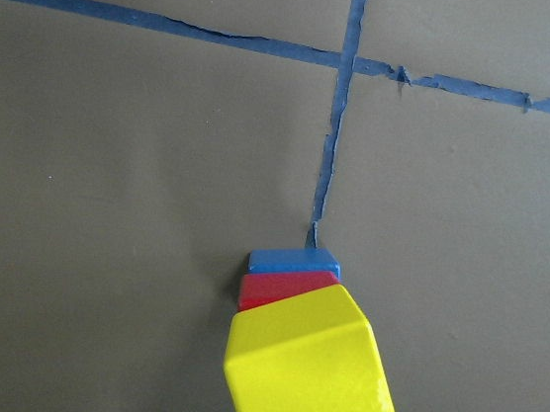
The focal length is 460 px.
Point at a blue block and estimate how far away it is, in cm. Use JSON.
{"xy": [298, 257], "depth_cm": 27.4}
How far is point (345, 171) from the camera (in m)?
0.299
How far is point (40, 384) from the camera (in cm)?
28.5
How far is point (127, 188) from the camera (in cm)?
28.6
